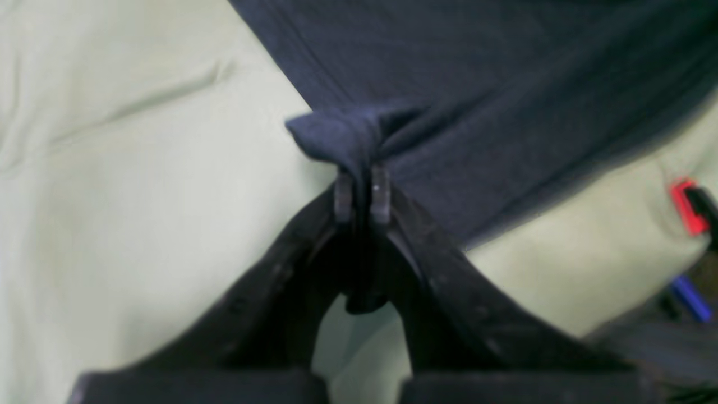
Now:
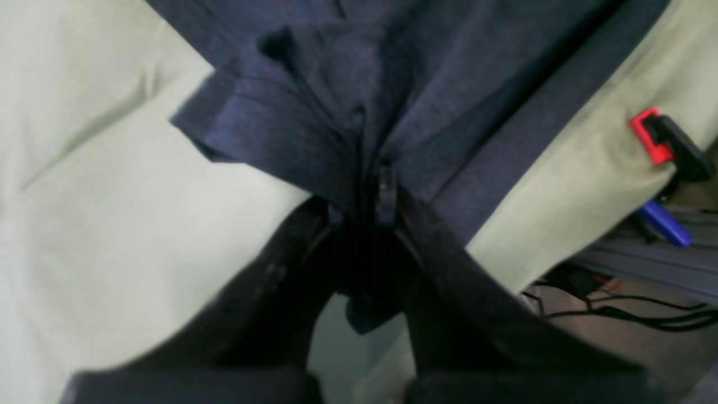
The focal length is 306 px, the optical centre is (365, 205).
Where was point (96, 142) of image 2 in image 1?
[149, 114]
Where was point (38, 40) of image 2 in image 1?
[124, 7]
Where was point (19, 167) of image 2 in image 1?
[59, 121]
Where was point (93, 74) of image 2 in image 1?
[169, 50]
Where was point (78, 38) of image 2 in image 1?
[164, 15]
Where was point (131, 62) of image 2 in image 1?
[210, 48]
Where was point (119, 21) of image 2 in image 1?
[210, 9]
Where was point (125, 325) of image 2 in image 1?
[113, 321]
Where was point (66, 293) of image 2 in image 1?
[57, 269]
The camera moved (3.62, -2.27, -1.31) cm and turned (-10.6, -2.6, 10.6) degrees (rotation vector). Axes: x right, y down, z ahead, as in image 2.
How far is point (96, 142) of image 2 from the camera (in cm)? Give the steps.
In image 1: (149, 114)
Lens distortion: small
Without the rotation = (149, 114) rotated by (10.6, 2.6, -10.6) degrees = (138, 95)
Disparity in y = 95 - 142 = -47 px
Pixels from centre = 95 - 205 = -110 px
Depth = (focal length * move down - pixels from centre * move ahead) / disparity = (306 * (-2.27) - (-110) * (-1.31)) / (-47) = (-694.62 - 144.1) / (-47) = -838.72 / (-47) = 17.8 cm
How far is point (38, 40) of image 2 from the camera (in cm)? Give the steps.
In image 1: (124, 7)
Lens distortion: too large to triangulate
Depth: about 17.2 cm
